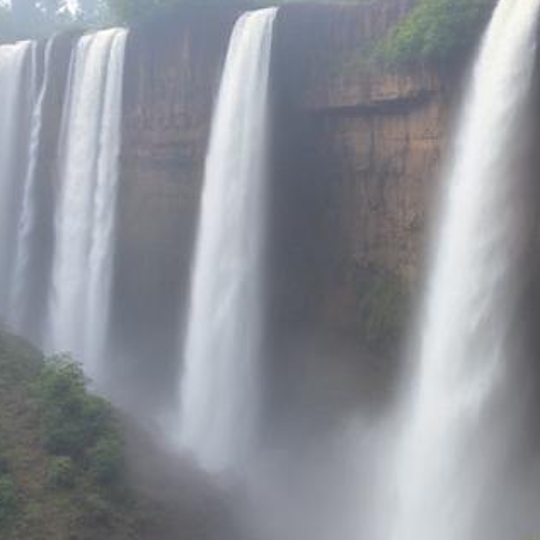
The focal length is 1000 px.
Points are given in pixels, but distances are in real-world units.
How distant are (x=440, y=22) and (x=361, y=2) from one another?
5.36m

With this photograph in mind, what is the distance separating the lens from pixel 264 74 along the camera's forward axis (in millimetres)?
31595

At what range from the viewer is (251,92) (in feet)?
105

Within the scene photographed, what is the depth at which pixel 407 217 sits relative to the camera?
28.2m

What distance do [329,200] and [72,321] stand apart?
37.3 feet

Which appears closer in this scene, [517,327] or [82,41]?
[517,327]

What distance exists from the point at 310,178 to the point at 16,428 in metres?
11.7

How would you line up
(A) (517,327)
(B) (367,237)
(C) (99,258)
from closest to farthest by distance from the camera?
(A) (517,327), (B) (367,237), (C) (99,258)

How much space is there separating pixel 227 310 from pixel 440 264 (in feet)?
27.6

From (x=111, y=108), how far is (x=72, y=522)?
56.9ft

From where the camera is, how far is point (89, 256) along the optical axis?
120 feet

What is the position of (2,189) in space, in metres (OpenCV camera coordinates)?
(-10.75, -3.18, 40.64)

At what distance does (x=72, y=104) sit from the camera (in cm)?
3785

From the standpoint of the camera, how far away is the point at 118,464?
26051 mm

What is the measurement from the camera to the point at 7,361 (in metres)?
30.1

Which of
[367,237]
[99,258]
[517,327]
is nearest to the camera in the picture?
[517,327]

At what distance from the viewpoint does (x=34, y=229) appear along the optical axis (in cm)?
3941

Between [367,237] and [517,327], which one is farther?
[367,237]

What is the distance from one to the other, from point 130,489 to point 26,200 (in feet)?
55.8

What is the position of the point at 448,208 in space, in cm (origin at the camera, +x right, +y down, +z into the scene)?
(452, -152, 2581)

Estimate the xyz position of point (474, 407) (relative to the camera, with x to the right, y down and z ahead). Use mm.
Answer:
(4786, 3235, 23421)

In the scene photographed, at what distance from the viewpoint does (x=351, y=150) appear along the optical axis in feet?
99.7

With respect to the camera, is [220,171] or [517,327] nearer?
[517,327]
